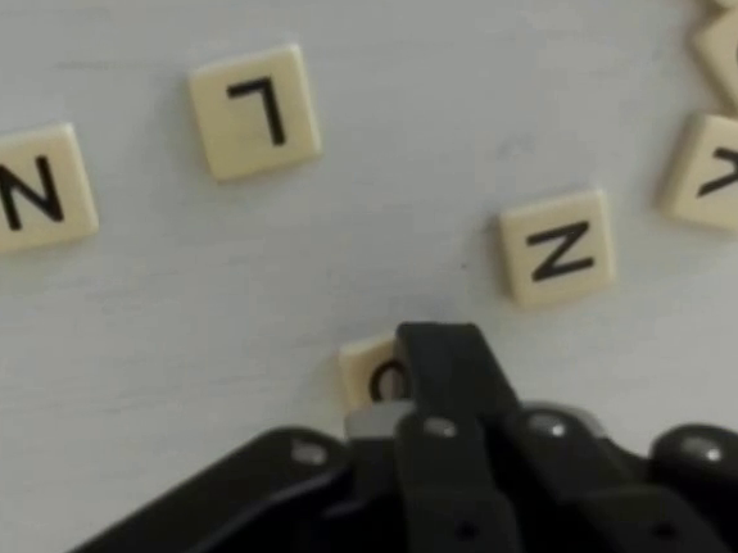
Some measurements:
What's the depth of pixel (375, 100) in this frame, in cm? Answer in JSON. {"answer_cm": 15.8}
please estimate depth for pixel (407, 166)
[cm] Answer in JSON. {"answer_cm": 16.3}
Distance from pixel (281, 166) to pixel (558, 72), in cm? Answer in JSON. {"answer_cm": 4.9}
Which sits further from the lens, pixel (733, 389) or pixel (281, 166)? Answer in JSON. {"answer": "pixel (733, 389)"}
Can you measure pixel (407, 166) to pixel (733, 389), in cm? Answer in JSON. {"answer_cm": 8.2}
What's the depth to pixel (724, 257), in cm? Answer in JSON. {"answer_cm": 18.1}
